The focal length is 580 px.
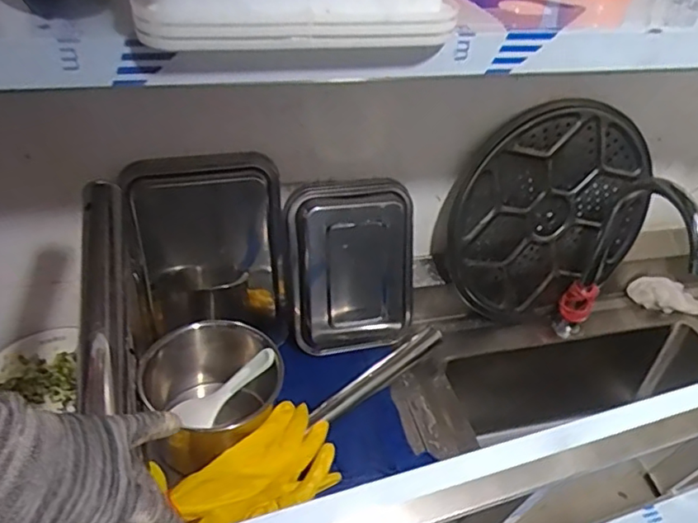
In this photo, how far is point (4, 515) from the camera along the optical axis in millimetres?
295

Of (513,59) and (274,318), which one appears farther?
(274,318)

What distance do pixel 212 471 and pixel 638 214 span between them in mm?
817

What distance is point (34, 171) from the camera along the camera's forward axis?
0.791 metres

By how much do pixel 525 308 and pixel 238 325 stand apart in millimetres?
516

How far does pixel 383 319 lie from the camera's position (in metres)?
0.972

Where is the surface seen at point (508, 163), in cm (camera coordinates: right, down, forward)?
(24.4, -14.9, 89.3)

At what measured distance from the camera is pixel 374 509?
0.389 m

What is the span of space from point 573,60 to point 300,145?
403 millimetres

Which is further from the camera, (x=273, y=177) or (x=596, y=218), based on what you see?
(x=596, y=218)

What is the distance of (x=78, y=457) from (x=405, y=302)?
0.688 meters

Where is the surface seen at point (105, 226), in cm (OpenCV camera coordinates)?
(-23.1, -3.3, 55.3)

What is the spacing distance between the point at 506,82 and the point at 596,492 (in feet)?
1.801

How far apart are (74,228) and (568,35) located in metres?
0.654

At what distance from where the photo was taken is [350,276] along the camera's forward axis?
0.921 metres

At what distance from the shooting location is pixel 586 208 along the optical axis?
0.991 meters

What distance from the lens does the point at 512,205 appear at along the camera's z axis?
937mm

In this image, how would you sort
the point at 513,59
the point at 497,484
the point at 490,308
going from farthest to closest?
the point at 490,308 > the point at 513,59 > the point at 497,484

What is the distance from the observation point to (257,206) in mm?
892

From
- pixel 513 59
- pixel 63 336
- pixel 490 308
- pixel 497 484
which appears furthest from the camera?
pixel 490 308

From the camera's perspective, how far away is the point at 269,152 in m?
0.817

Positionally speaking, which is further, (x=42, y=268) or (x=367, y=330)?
(x=367, y=330)

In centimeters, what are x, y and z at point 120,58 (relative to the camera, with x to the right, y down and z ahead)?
(-16.8, -14.9, 43.0)
